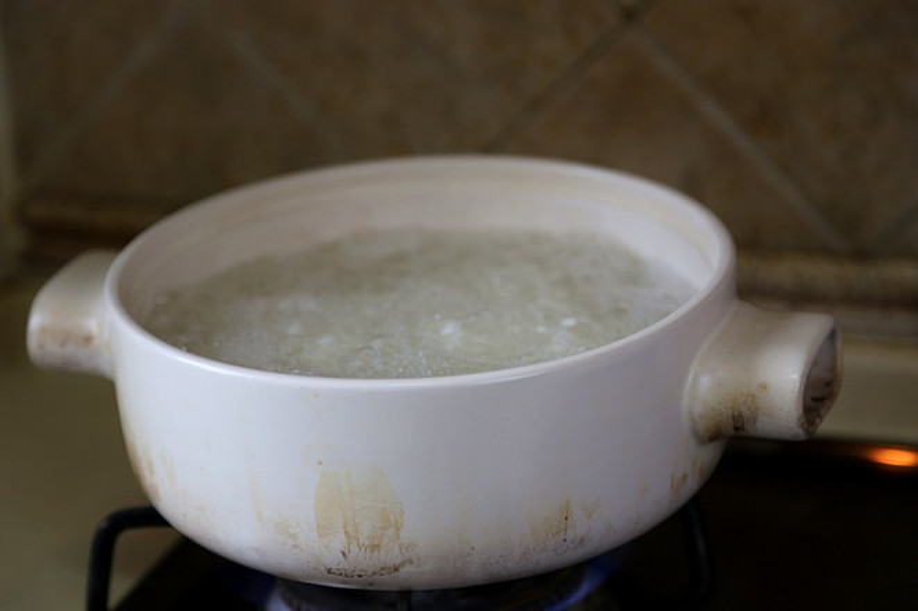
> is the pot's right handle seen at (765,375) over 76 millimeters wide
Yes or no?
No.
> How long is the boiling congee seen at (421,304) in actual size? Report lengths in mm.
Approximately 209 millimeters.
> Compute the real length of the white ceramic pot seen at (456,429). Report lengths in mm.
Approximately 264 millimeters.
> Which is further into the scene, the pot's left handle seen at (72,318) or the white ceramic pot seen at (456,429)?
The pot's left handle.
